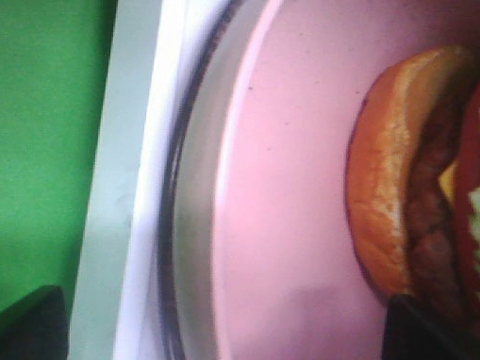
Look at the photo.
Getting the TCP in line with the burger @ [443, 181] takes 67mm right and 25mm up.
